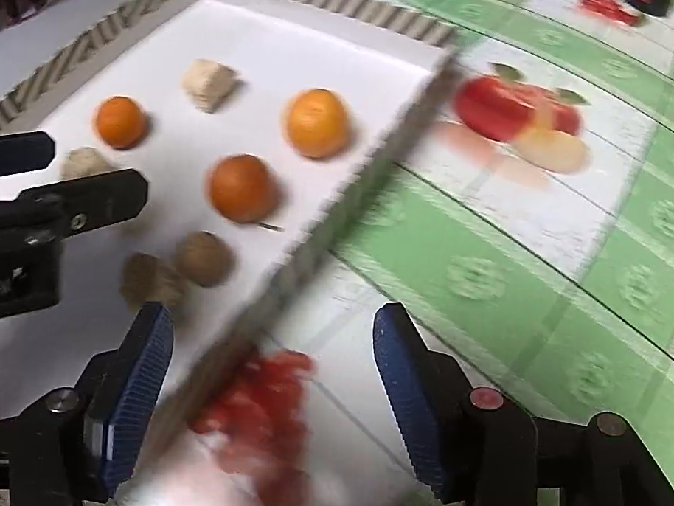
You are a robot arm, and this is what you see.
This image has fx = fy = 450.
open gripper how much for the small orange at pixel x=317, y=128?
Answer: 32 mm, roughly.
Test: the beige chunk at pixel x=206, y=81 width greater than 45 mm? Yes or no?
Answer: No.
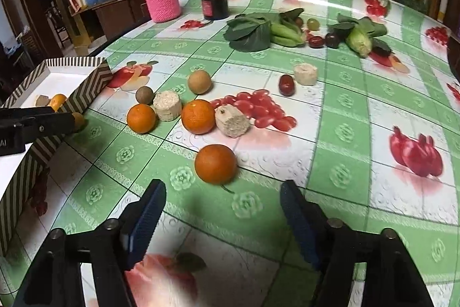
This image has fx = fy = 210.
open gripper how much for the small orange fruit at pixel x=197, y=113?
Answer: 30 mm, roughly.
